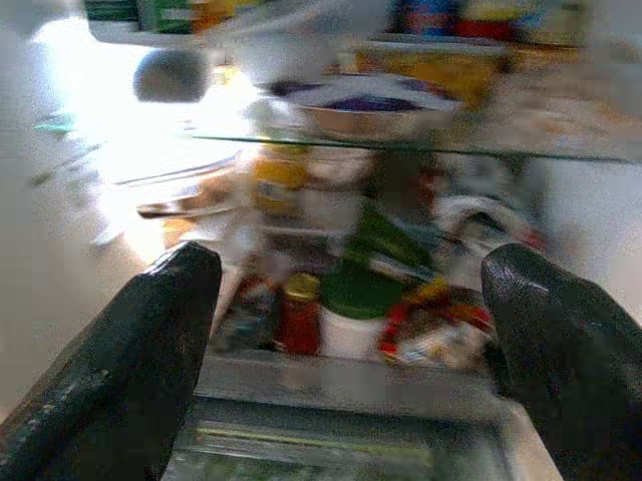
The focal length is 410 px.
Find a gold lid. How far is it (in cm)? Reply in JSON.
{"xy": [302, 288], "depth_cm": 43.6}
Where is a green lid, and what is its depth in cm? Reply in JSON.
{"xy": [355, 293], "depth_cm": 44.4}
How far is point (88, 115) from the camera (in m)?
0.39
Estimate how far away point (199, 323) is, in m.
0.09
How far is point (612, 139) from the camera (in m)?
0.29
